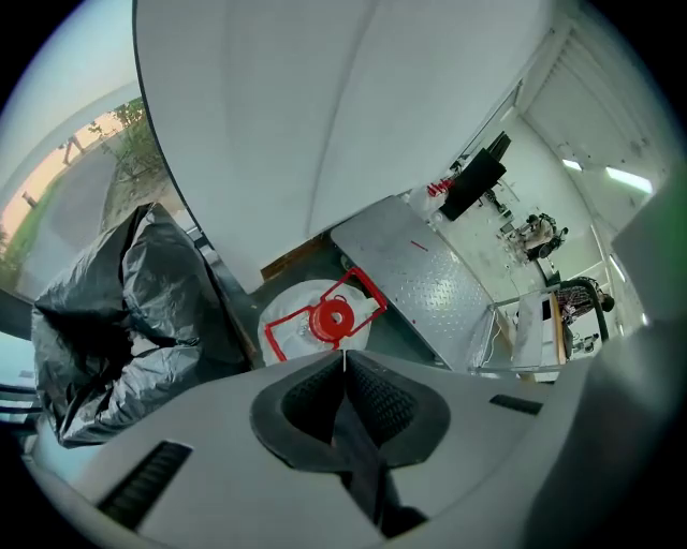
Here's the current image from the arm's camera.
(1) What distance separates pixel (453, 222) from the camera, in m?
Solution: 2.11 metres
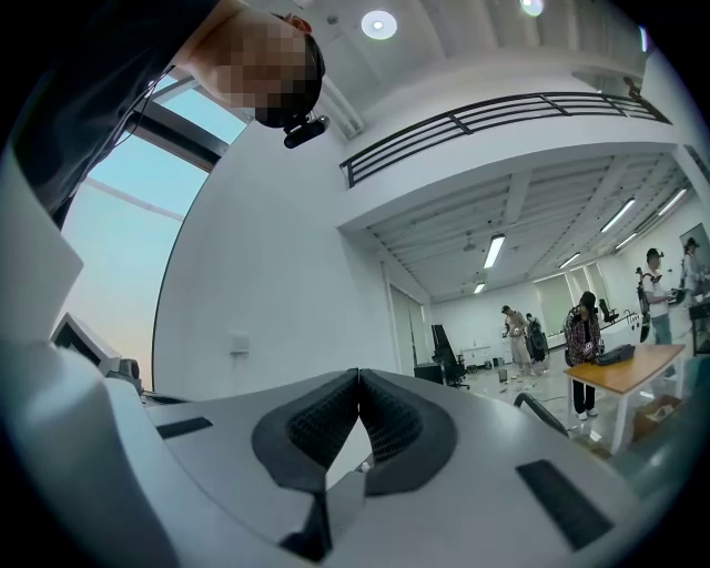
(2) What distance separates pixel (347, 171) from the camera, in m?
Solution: 2.03 metres
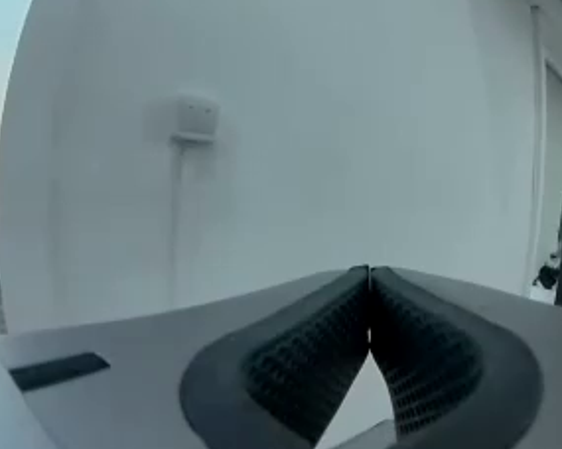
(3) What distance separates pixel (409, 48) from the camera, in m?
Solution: 0.77 metres
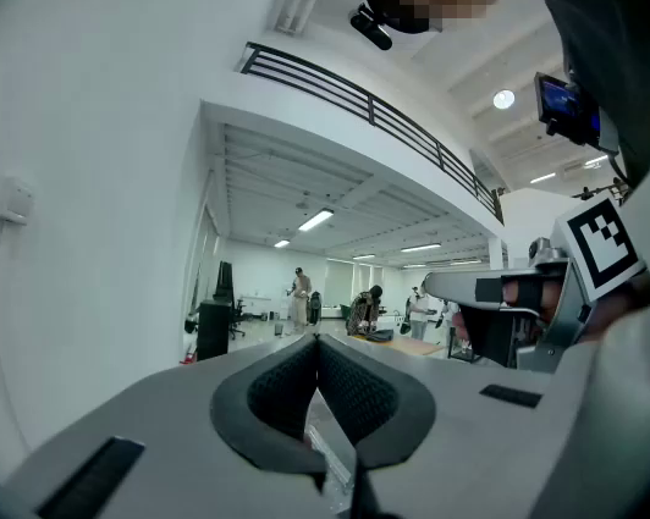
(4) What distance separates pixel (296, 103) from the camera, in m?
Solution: 1.23 metres
